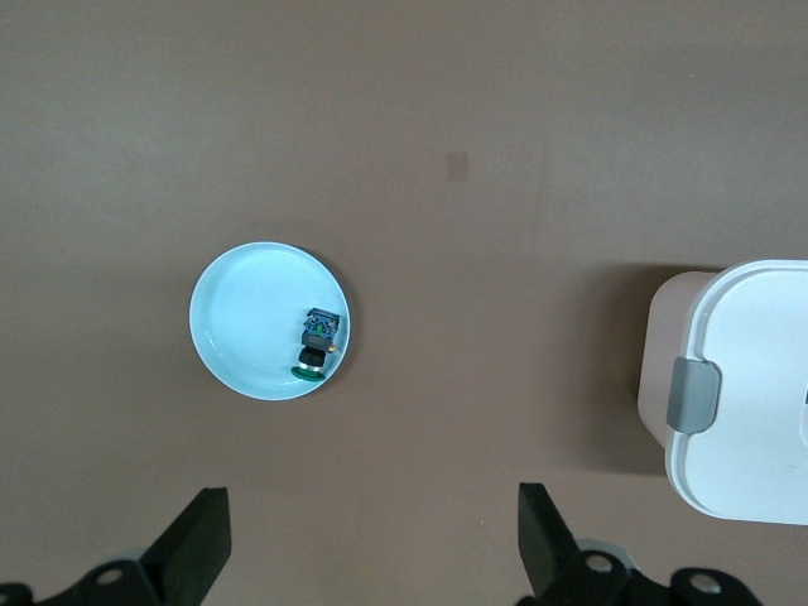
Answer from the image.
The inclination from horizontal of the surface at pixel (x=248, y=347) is 2 degrees.
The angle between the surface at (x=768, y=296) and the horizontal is 2 degrees.
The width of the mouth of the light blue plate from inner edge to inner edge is 17 centimeters.
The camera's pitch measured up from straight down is 10 degrees.
